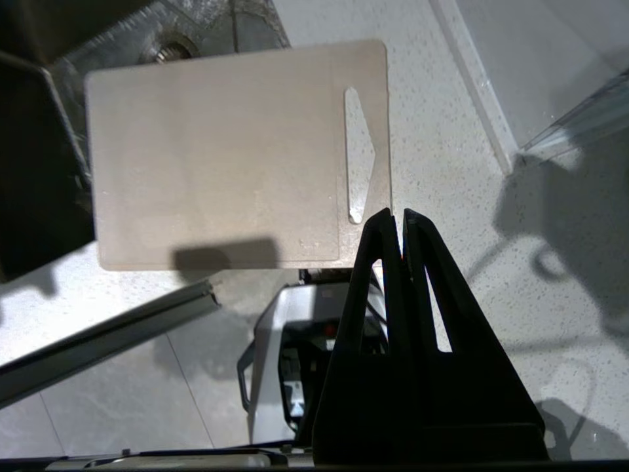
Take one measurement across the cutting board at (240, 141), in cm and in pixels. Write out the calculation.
Physical size ≈ 25.2 cm
Edge pixels: (234, 55), (250, 267)
Apparent size = √((250 − 234)² + (267 − 55)²) = 213 px
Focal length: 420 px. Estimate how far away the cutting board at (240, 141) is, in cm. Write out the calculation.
Depth = focal length × physical size ÷ apparent size = 420 × 25.2 ÷ 213 = 49.7 cm
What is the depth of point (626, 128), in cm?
42.6
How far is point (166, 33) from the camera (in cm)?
72.7
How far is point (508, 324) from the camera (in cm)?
46.0
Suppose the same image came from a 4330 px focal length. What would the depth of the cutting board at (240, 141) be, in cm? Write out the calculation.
Depth = focal length × physical size ÷ apparent size = 4330 × 25.2 ÷ 213 = 512.3 cm
